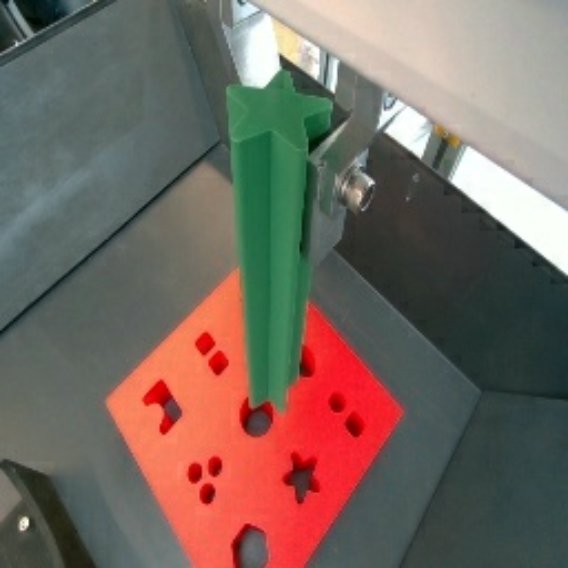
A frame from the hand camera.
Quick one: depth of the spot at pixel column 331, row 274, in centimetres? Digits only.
49.8

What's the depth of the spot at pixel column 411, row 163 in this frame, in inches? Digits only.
15.4

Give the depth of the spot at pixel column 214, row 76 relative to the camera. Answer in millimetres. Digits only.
554

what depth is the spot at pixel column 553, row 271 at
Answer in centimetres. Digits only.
33.5

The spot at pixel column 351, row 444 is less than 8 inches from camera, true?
no

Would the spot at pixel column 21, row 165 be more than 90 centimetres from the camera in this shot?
no

